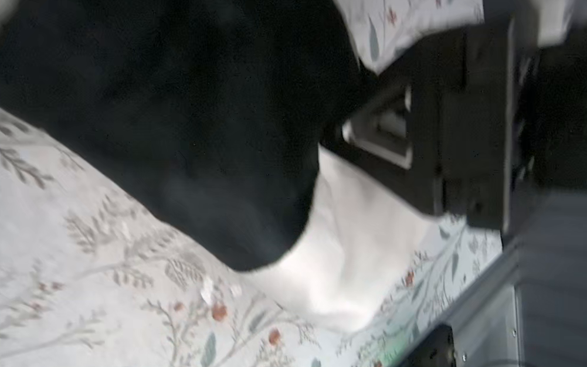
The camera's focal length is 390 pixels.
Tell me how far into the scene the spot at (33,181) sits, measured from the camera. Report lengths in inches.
~7.3 in.
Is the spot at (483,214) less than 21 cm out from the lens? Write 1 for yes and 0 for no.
1
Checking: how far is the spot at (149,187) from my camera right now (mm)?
~200 mm.
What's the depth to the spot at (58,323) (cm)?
~19.3 cm.
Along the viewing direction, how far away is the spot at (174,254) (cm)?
~23.7 cm.
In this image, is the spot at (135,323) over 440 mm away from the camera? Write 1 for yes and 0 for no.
0
